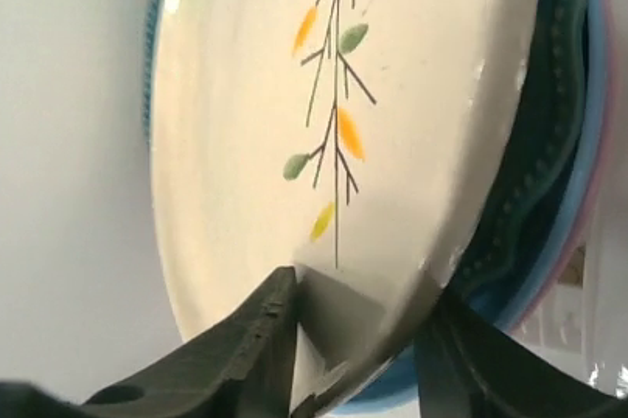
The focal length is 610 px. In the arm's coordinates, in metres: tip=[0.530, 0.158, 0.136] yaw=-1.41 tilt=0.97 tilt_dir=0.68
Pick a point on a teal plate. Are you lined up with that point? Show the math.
Teal plate: at (551, 111)
Going straight down, the gripper lands at: (357, 281)
Gap right in the picture ≈ 0.038 m
Gap up in the picture ≈ 0.041 m
Picture right, in the arm's axes = (cos(yaw), sin(yaw)) = (cos(-1.41), sin(-1.41)) = (0.160, -0.987)
Picture up, in the arm's axes = (-sin(yaw), cos(yaw)) = (0.987, 0.160)
Move = gap right · picture right + gap up · picture up = 0.038 · (0.160, -0.987) + 0.041 · (0.987, 0.160) = (0.047, -0.031) m
Target = tip + move = (0.530, 0.158) + (0.047, -0.031) = (0.577, 0.127) m
Distance to move = √(0.047² + (-0.031)²) = 0.056 m
Lined up (within 0.02 m)? 0.056 ≥ 0.02, so no
